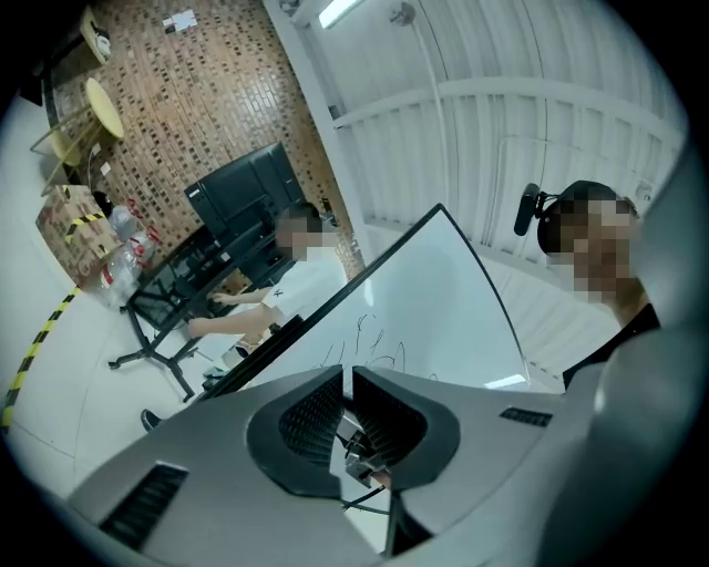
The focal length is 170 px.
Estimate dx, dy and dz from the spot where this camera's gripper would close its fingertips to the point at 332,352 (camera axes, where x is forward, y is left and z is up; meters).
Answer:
(0.219, 0.049, -0.095)

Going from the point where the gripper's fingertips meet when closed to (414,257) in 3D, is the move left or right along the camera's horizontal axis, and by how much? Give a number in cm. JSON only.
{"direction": "right", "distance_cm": 15.8}

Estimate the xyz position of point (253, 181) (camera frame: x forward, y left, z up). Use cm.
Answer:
(87.5, 63.2, 63.6)

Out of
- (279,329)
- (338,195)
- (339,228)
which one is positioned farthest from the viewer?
(339,228)

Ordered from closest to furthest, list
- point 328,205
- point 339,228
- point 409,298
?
point 409,298, point 328,205, point 339,228

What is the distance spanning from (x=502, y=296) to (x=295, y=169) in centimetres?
282.9

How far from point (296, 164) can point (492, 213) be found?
6.651ft

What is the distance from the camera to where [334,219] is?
52.62 inches

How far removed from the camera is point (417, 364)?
379mm

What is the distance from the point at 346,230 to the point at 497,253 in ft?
6.319

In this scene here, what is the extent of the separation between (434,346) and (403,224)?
212.8cm

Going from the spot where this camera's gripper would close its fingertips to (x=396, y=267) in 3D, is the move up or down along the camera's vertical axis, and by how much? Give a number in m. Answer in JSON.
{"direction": "up", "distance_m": 0.088}

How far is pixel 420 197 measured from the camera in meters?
1.744

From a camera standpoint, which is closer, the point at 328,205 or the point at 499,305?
the point at 499,305

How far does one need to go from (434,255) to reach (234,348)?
175.2cm

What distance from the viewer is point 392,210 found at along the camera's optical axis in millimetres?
2218

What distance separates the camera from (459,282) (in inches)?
18.38

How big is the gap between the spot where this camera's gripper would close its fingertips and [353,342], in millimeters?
249

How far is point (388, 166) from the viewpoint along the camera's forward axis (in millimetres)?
1758

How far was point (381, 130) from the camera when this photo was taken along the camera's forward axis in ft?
4.767

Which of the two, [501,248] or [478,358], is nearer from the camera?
[478,358]

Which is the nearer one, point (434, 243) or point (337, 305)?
point (337, 305)

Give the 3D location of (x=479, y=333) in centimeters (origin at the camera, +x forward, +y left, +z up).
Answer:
(46.3, -41.7, -17.5)

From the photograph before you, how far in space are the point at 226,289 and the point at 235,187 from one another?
1.146 meters

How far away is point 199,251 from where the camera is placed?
101.1cm

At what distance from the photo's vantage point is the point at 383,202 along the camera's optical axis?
2227 millimetres

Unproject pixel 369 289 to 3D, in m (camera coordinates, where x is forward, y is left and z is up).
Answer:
(0.377, -0.037, -0.019)
